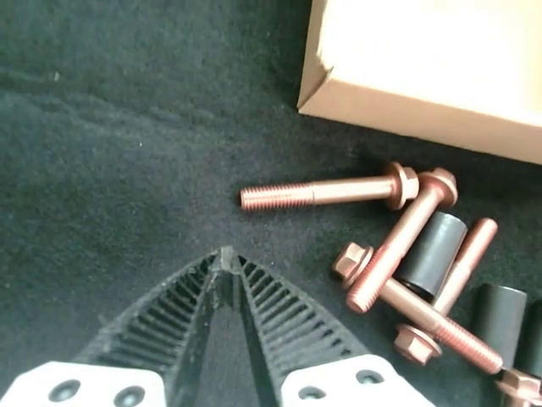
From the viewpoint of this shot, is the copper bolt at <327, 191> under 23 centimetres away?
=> Yes
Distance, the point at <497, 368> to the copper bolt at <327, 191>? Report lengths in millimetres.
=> 89 millimetres
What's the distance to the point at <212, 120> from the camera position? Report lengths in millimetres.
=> 153 millimetres
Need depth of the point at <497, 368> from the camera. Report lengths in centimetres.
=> 14.0 centimetres
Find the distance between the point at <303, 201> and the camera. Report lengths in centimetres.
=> 14.6 centimetres
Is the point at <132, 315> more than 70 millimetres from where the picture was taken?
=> Yes
